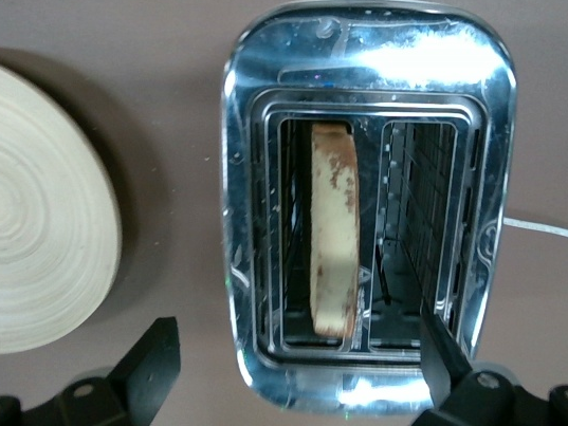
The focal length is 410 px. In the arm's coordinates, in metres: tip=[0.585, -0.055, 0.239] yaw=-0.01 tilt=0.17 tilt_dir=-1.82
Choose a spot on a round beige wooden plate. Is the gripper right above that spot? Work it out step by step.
Round beige wooden plate: pixel (53, 219)
Spot straight below the gripper: (305, 289)
Error right in the picture ~ -0.266 m
Error up in the picture ~ -0.049 m, ignoring height (the point only appears above the landing spot because of the viewpoint)
Picture right, in the arm's axes = (cos(yaw), sin(yaw)) = (cos(-0.01), sin(-0.01)) = (1.000, -0.010)
Picture up, in the arm's axes = (-sin(yaw), cos(yaw)) = (0.010, 1.000)
Move = error right * picture right + error up * picture up = -0.266 * (1.000, -0.010) + (-0.049) * (0.010, 1.000) = (-0.266, -0.046) m
New position = tip + move = (0.585, -0.055) + (-0.266, -0.046) = (0.319, -0.101) m
Distance to move = sqrt((-0.266)**2 + (-0.046)**2) = 0.270 m
Lined up (within 0.02 m)? 0.270 >= 0.02, so no
